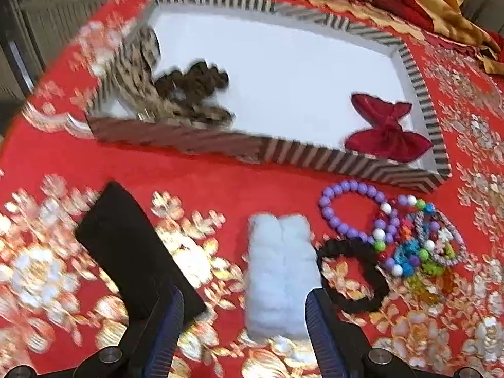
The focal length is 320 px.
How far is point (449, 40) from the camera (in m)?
0.445
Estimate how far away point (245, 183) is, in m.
0.260
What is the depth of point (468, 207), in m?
0.290
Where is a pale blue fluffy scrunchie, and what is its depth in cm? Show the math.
Position in the image: (282, 269)
Opposite edges: (281, 335), (286, 216)
Size in pixels = √((286 - 281)² + (335 - 216)²) = 119 px
True size ≈ 8.0 cm
Depth = focal length · true size / size in pixels = 320 · 8.0 / 119 = 21.5 cm
